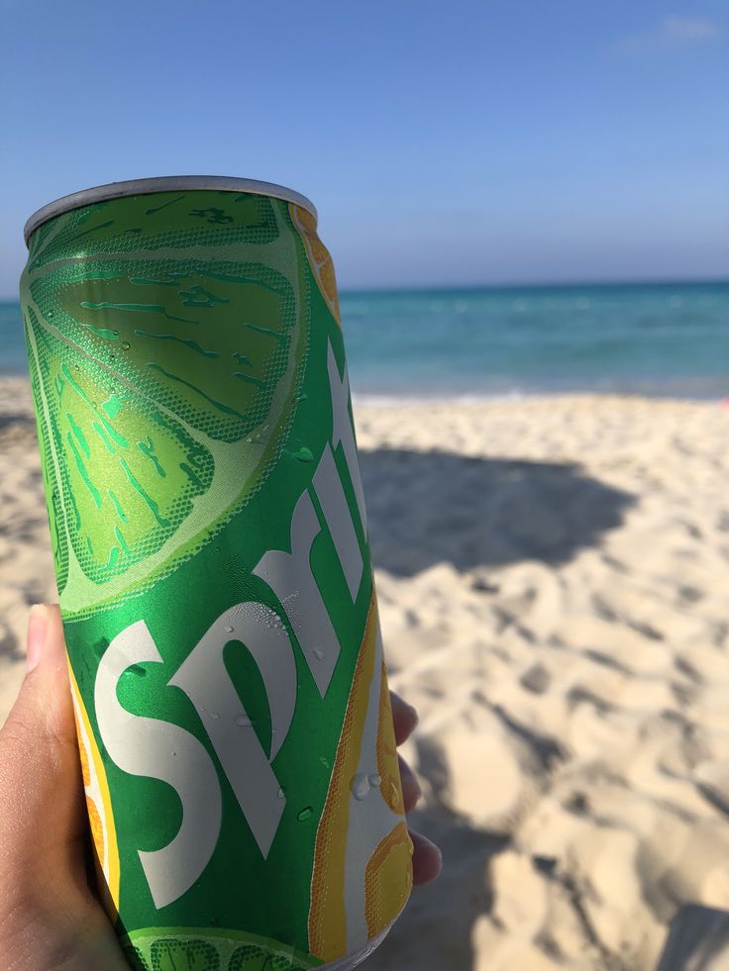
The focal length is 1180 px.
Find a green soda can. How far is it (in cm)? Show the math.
Pixel: (217, 575)
Edge pixels: (157, 183), (270, 967)
Apparent size = sqrt((270 - 157)^2 + (967 - 183)^2) = 792 px
Physical size: about 14.2 cm
Depth = focal length * physical size / apparent size = 1180 * 14.2 / 792 = 21.2 cm
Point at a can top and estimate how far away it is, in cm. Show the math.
Pixel: (161, 187)
Edge pixels: (29, 219), (308, 199)
Apparent size = sqrt((308 - 29)^2 + (219 - 199)^2) = 280 px
Physical size: about 5.1 cm
Depth = focal length * physical size / apparent size = 1180 * 5.1 / 280 = 21.5 cm
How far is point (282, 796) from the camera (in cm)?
21.1
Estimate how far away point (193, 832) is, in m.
0.21
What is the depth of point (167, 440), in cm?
20.7
